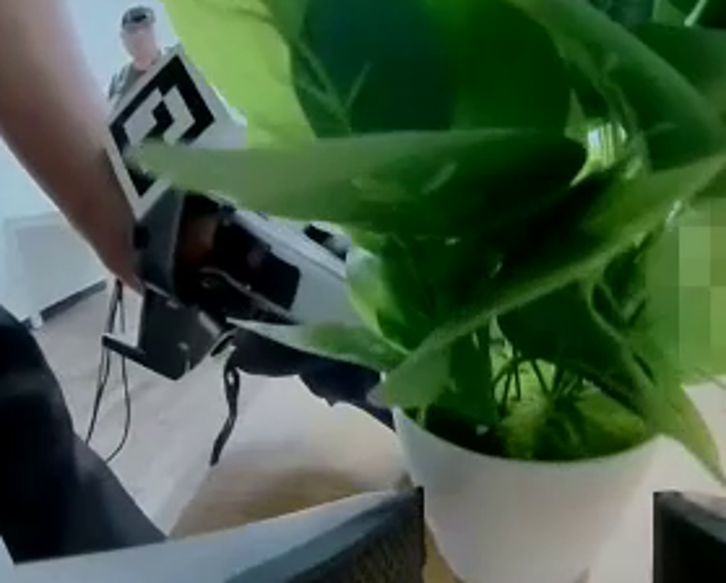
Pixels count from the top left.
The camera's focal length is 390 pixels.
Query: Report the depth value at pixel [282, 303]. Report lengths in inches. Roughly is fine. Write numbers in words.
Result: eight inches
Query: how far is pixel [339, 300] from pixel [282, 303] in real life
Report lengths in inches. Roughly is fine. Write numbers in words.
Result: one inch
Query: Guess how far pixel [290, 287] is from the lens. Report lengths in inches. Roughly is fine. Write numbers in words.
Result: eight inches
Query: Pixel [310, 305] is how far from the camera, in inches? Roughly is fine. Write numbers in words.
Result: eight inches
